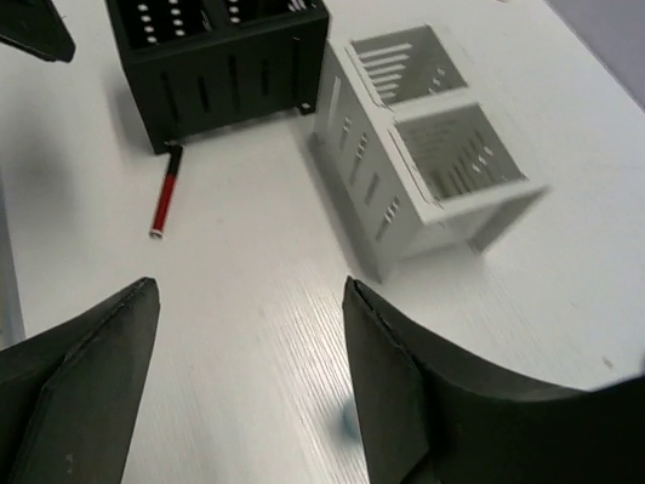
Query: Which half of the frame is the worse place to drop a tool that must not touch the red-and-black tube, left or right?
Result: Left.
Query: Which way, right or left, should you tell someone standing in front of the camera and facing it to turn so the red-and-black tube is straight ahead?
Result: Right.
